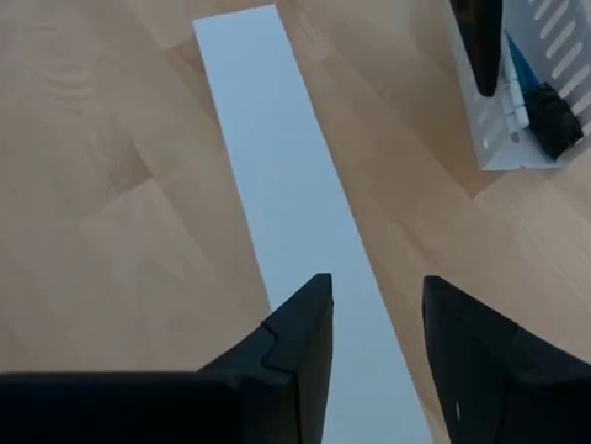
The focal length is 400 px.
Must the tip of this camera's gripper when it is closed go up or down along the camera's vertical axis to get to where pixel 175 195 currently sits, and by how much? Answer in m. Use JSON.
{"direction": "up", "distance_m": 0.033}

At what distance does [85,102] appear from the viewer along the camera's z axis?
0.232 m

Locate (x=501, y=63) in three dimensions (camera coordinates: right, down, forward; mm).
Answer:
(104, -80, 192)

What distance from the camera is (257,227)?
202mm

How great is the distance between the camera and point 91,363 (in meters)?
0.185

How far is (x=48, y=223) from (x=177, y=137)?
76mm

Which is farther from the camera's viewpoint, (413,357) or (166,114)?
(166,114)

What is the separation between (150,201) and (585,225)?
0.225 metres

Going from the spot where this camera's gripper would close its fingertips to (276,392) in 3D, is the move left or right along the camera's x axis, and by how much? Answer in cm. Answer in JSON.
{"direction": "left", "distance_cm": 2.4}

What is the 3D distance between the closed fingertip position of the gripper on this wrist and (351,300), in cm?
8.3

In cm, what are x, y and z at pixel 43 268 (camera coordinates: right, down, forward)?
(-11.9, 2.2, 20.1)

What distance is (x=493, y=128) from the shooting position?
0.203 metres

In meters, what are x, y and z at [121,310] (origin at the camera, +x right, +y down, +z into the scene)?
(-0.080, 0.041, 0.192)

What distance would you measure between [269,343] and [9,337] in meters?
0.177

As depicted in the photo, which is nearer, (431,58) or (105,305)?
(105,305)

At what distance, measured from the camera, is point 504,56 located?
0.193 metres

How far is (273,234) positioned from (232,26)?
13.4 centimetres

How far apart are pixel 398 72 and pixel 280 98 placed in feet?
0.234

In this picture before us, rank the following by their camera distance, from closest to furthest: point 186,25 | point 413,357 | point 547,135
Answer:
point 413,357, point 547,135, point 186,25

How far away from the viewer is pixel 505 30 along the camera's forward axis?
9.33 inches

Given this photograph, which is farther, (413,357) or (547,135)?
(547,135)

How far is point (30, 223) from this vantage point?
210 millimetres

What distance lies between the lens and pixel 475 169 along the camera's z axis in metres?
0.207

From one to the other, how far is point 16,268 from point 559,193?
0.904 ft

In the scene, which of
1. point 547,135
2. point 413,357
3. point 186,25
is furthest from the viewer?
point 186,25

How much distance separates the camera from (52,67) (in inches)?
9.45

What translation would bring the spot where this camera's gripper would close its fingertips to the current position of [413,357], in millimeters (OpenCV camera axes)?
(32, 43, 70)
